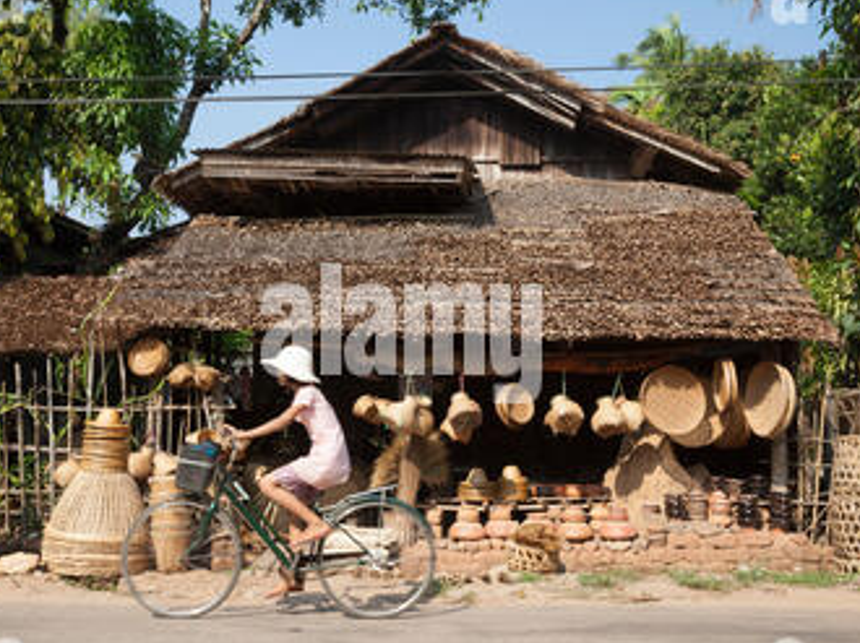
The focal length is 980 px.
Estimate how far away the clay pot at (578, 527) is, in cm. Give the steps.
Edge pixels: (558, 530), (593, 530)
Actual size ≈ 32.6 cm
Size in the image = 593 - 558 = 35 px
Depth = focal length * actual size / size in the image = 980 * 32.6 / 35 = 912.8 cm
